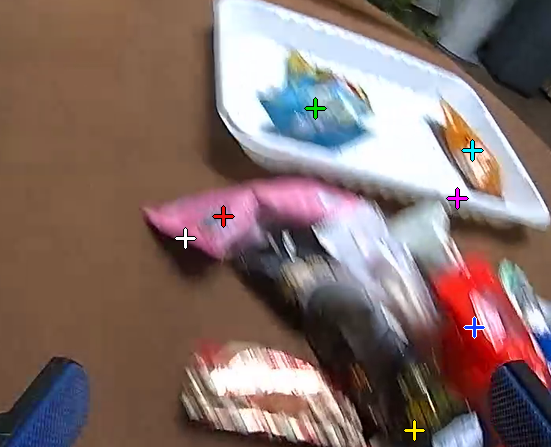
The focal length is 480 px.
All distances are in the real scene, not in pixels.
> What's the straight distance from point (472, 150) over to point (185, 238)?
11.5 in
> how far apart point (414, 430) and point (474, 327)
2.4 in
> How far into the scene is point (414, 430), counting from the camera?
8.2 in
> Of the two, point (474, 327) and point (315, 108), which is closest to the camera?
point (474, 327)
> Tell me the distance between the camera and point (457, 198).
14.4 in
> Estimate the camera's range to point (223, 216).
10.9 in
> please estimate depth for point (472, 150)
16.8 in
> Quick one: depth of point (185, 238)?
10.6 in
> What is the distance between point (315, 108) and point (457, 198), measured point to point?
5.3 in
